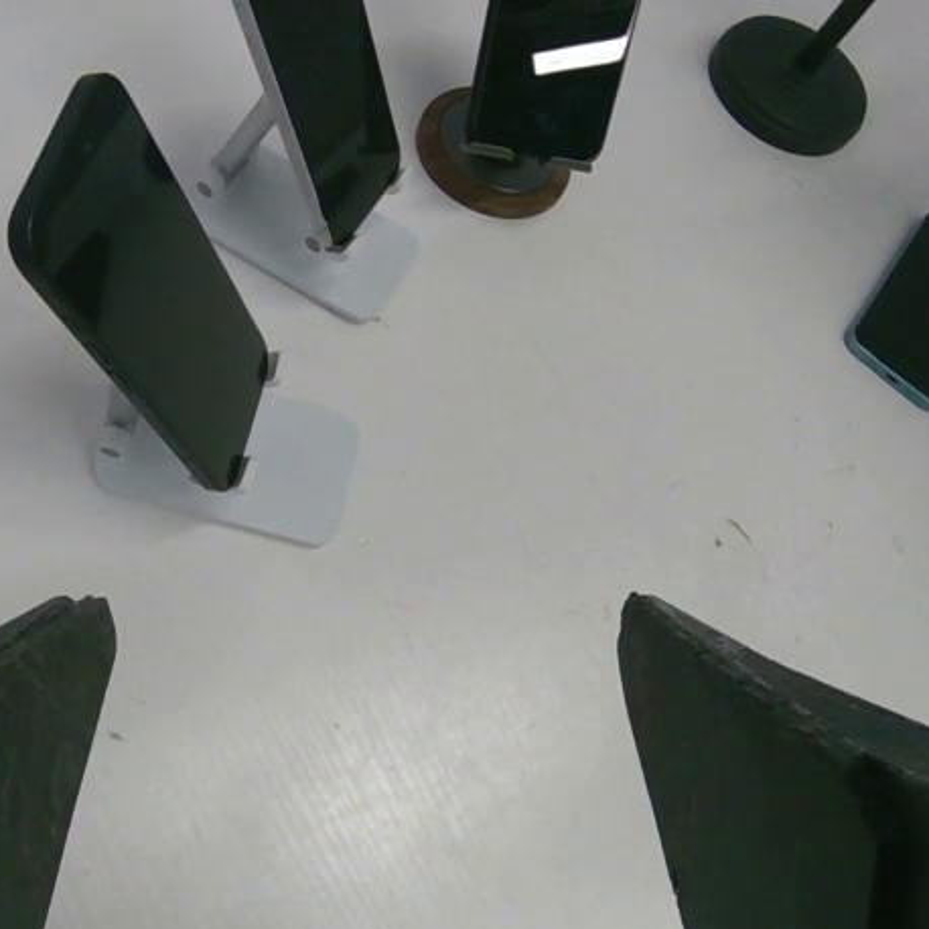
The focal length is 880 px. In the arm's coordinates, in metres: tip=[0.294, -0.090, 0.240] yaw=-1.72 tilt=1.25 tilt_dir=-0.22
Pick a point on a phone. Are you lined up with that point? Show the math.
Phone: pixel (114, 254)
Going straight down, the gripper lands at: (246, 735)
Gap right in the picture ≈ -0.057 m
Gap up in the picture ≈ 0.114 m
Picture right, in the arm's axes = (cos(yaw), sin(yaw)) = (cos(-1.72), sin(-1.72)) = (-0.149, -0.989)
Picture up, in the arm's axes = (-sin(yaw), cos(yaw)) = (0.989, -0.149)
Move = gap right × picture right + gap up × picture up = -0.057 × (-0.149, -0.989) + 0.114 × (0.989, -0.149) = (0.121, 0.039) m
New position = tip + move = (0.294, -0.090) + (0.121, 0.039) = (0.415, -0.051) m
Distance to move = √(0.121² + 0.039²) = 0.127 m
Lined up (within 0.02 m)? 0.127 ≥ 0.02, so no
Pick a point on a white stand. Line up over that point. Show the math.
White stand: pixel (282, 502)
Going straight down, the gripper lands at: (246, 735)
Gap right in the picture ≈ 0.010 m
Gap up in the picture ≈ 0.101 m
Picture right, in the arm's axes = (cos(yaw), sin(yaw)) = (cos(-1.72), sin(-1.72)) = (-0.149, -0.989)
Picture up, in the arm's axes = (-sin(yaw), cos(yaw)) = (0.989, -0.149)
Move = gap right × picture right + gap up × picture up = 0.010 × (-0.149, -0.989) + 0.101 × (0.989, -0.149) = (0.098, -0.025) m
New position = tip + move = (0.294, -0.090) + (0.098, -0.025) = (0.392, -0.115) m
Distance to move = √(0.098² + (-0.025)²) = 0.101 m
Already lined up (within 0.02 m)? 0.101 ≥ 0.02, so no
